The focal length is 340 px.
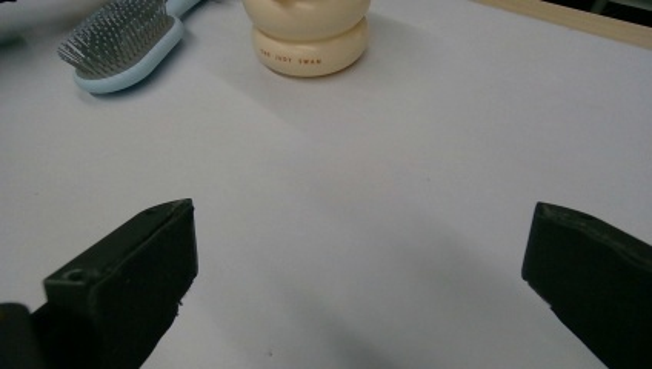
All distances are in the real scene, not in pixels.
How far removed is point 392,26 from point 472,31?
7.6 centimetres

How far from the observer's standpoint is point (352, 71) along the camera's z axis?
0.287 m

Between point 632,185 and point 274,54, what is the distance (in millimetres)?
259

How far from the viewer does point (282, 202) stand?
8.11 inches

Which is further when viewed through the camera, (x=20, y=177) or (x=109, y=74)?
(x=109, y=74)

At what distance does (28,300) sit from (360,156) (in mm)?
205

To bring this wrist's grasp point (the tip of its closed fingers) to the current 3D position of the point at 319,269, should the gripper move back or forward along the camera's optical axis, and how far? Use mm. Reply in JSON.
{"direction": "forward", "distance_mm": 66}

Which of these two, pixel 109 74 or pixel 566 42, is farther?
pixel 566 42

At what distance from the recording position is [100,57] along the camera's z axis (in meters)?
0.280

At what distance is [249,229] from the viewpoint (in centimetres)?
19.5

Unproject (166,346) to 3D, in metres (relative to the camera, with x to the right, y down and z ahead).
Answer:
(-0.075, 0.077, 0.157)

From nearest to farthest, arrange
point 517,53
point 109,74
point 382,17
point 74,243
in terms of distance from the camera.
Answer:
point 74,243 → point 109,74 → point 517,53 → point 382,17

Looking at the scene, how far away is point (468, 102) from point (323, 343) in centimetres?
20.3

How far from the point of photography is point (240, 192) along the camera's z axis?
0.696 feet

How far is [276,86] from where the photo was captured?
10.99 inches

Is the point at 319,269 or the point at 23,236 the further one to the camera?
the point at 23,236

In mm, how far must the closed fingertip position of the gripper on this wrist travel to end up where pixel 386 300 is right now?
77

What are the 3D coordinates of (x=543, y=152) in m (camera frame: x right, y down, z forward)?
(0.145, -0.021, 0.221)

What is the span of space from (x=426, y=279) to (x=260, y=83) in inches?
8.06

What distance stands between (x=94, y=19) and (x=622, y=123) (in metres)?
0.437

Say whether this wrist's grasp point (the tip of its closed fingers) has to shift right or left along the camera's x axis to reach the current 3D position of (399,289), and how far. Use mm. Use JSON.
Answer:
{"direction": "right", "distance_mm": 28}

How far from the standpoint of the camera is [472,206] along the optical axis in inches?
7.77

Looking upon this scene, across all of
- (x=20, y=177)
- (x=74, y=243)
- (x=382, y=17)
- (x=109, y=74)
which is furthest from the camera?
(x=382, y=17)

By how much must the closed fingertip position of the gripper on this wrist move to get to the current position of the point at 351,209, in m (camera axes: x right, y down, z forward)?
(0.007, 0.009, 0.088)

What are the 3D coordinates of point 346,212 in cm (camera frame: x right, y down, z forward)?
(1.3, 1.7, 19.9)

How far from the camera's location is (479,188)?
0.674ft

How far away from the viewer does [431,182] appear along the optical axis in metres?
0.210
